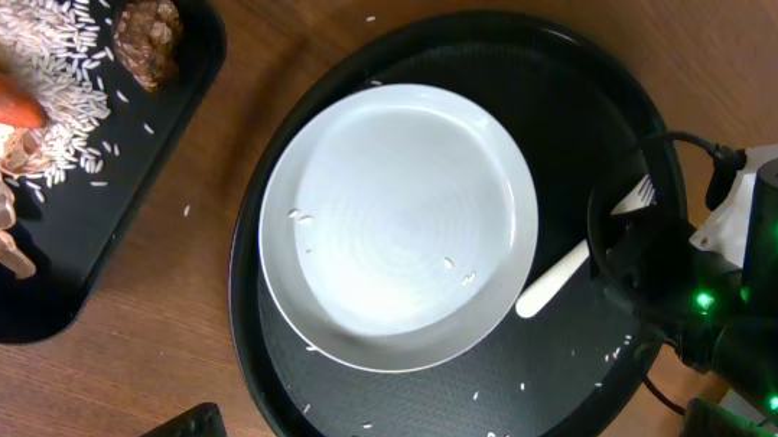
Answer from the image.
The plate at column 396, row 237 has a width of 18.9 centimeters.
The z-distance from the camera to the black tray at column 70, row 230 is 24.5 centimeters.
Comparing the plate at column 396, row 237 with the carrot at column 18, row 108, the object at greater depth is the plate.
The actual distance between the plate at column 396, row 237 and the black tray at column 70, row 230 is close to 17.9 centimeters.
